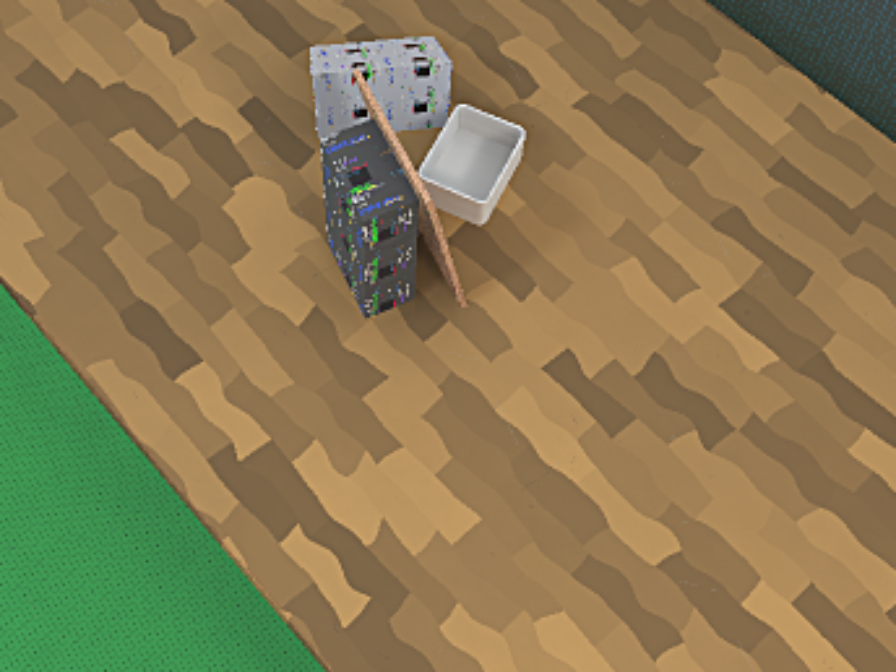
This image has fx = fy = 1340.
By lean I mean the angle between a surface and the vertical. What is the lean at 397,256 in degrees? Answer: 0
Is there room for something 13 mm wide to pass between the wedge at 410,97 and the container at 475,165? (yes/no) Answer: No.
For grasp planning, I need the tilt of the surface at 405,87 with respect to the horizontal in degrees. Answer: 90
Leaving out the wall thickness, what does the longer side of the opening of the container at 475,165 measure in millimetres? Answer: 81
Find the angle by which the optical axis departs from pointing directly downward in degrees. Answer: 26
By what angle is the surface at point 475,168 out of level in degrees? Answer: 0
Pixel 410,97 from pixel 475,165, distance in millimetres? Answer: 84
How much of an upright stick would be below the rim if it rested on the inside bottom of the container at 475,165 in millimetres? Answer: 33
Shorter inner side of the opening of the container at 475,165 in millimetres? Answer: 61
